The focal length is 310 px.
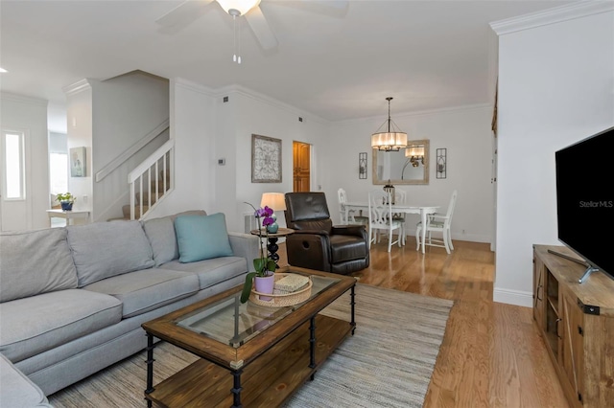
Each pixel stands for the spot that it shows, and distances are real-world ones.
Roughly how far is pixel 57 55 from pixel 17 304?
3.28m

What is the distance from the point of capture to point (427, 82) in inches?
179

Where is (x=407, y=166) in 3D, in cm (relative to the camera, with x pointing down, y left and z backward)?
(-79, -210, -653)

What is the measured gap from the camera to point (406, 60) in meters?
3.76

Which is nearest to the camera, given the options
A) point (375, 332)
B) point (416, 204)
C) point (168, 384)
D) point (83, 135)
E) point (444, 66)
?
point (168, 384)

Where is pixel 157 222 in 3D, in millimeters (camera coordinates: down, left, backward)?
(166, 1320, -2760)

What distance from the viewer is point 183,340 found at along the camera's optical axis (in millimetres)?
1348

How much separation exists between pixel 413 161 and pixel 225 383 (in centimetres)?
585

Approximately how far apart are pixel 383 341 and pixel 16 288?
2284mm

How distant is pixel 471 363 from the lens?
1934 mm

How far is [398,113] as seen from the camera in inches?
254

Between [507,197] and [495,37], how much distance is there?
1575mm

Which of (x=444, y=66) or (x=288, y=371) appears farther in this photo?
(x=444, y=66)

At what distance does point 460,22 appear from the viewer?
2859mm

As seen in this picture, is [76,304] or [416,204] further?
[416,204]

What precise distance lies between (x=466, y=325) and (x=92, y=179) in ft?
16.6

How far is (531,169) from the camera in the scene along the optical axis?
2.75m

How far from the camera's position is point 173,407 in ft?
4.47

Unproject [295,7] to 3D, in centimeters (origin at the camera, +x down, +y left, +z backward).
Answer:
(-165, 10, -261)

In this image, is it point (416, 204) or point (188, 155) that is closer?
point (188, 155)

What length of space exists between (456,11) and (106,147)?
4.86 m

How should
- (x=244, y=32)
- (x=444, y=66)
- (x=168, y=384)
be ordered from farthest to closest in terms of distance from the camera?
(x=444, y=66), (x=244, y=32), (x=168, y=384)

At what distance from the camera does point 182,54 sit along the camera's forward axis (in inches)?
141
